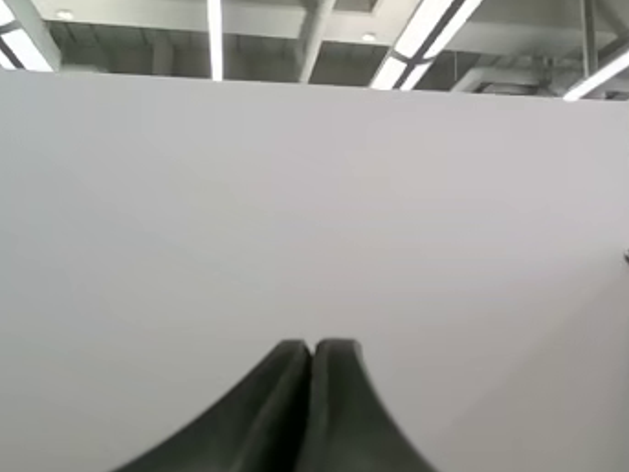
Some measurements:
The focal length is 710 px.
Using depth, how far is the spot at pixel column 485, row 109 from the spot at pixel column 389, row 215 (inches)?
approx. 5.5 in
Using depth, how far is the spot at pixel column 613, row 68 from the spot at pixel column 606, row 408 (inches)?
approx. 136.3 in
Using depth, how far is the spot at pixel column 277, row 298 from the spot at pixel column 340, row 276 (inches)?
approx. 2.2 in
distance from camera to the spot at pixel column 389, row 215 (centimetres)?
approx. 63.4 cm
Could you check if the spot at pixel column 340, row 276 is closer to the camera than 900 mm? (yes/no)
yes
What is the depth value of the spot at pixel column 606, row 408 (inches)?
approx. 25.0 in
